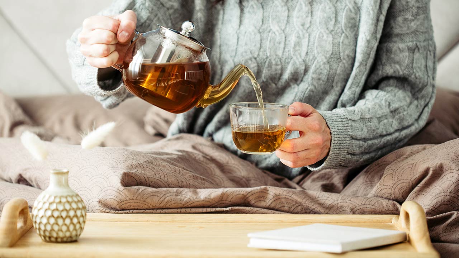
* **measured depth of the teapot body @ x=166, y=71:** 1.01 m
* **the glass cup @ x=257, y=128 distance to camera:** 1.04 m
* **nearer of the white book @ x=324, y=238 and point x=374, y=202:** the white book @ x=324, y=238
* **depth to the white dotted vase @ x=59, y=210:** 0.91 m
